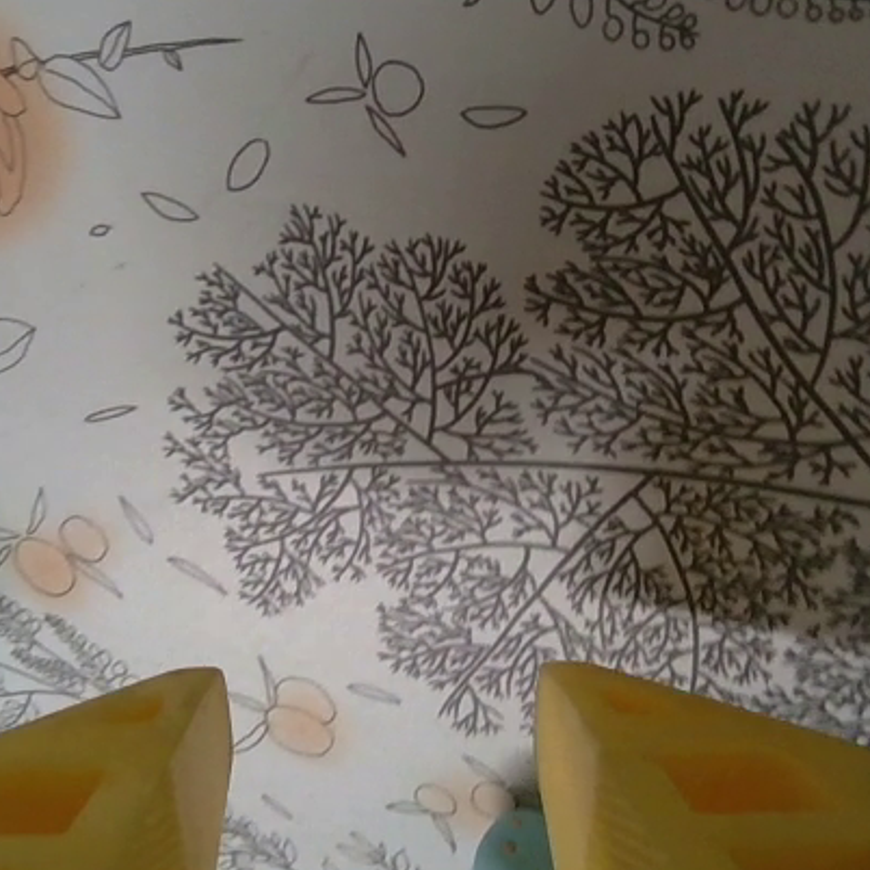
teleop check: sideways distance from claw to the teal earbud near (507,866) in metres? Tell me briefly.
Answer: Probably 0.016 metres to the right.
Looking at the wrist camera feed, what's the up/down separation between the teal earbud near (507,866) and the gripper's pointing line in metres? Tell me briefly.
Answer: Go 0.031 metres down.
